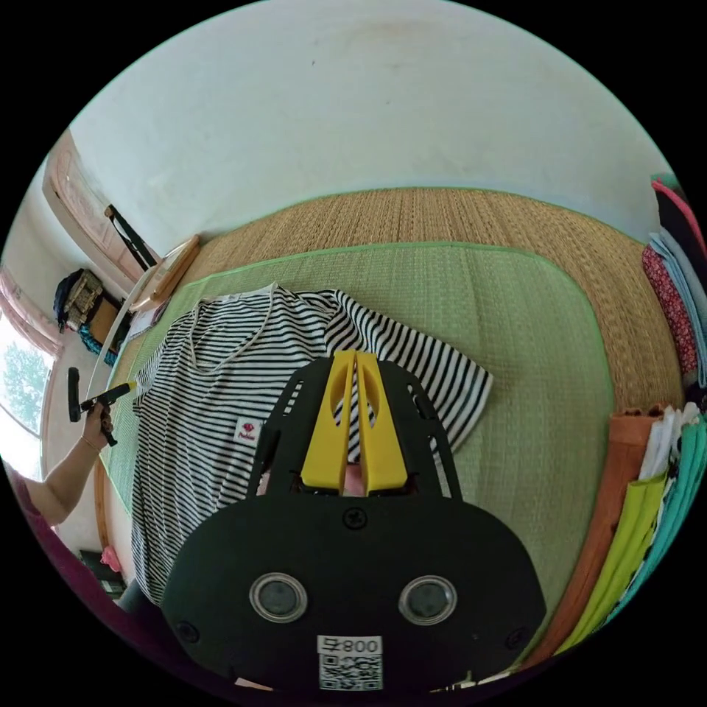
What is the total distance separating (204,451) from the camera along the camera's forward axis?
0.926 ft

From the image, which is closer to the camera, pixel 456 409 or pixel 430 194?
pixel 456 409

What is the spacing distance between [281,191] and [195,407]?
0.718m

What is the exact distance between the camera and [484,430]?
0.673 ft

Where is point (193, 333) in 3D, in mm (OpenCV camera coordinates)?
(-417, -65, 432)

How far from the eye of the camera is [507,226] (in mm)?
336

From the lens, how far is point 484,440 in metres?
0.201

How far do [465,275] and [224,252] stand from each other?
771mm

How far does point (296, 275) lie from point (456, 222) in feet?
1.238

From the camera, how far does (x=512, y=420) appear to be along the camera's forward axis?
0.200 meters

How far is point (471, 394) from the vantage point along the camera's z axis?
221 millimetres

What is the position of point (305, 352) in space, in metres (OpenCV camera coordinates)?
(-0.076, -0.011, 0.307)

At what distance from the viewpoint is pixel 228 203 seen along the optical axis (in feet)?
1.925

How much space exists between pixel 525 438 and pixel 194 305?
0.818 m

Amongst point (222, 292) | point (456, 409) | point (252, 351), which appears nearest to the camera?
point (456, 409)

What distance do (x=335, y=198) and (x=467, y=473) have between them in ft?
2.443

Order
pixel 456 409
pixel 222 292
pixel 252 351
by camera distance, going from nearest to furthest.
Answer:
1. pixel 456 409
2. pixel 252 351
3. pixel 222 292

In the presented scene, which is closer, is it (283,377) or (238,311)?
(283,377)

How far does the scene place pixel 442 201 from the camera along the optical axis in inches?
16.47

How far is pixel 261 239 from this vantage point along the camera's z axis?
1.804 feet

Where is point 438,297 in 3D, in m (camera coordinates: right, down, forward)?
(0.128, -0.095, 0.297)

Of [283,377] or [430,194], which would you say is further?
[430,194]

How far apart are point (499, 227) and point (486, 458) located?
0.467 meters
